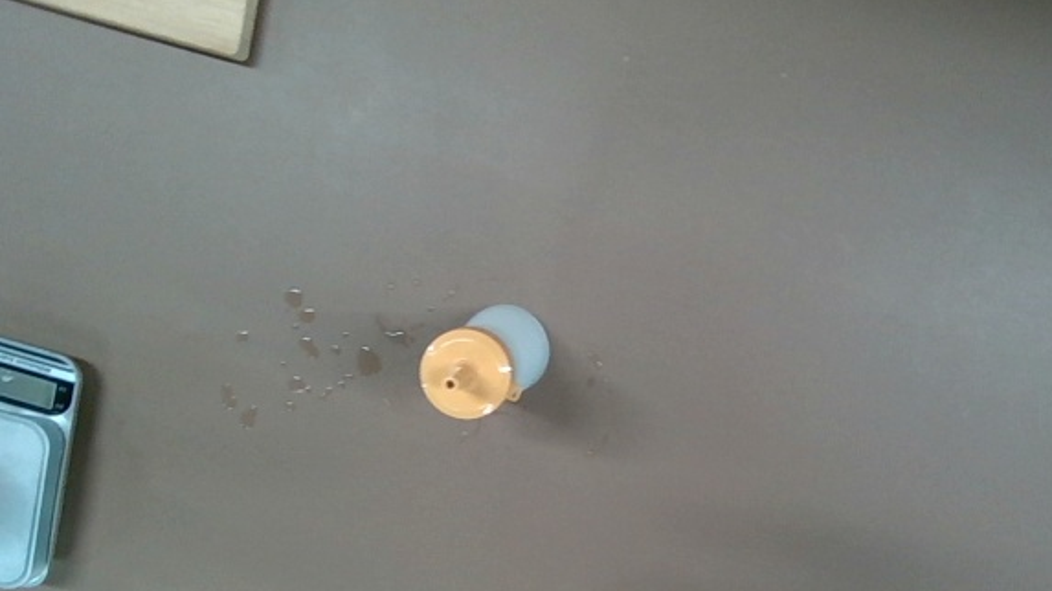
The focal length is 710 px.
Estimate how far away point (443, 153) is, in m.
0.545
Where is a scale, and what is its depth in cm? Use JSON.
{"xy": [39, 380], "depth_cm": 56.1}
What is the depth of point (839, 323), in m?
0.559
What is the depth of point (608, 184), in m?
0.546
